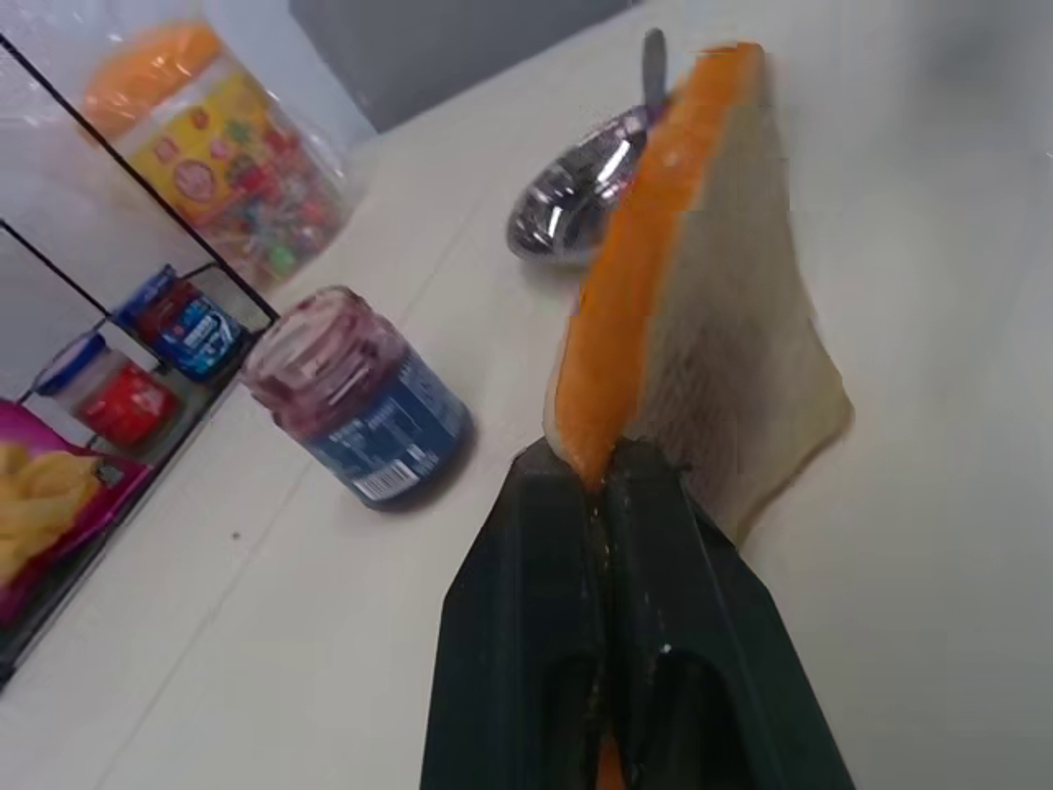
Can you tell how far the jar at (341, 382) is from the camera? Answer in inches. About 8.9 in from the camera.
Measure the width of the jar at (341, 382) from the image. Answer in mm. My estimate is 51 mm.
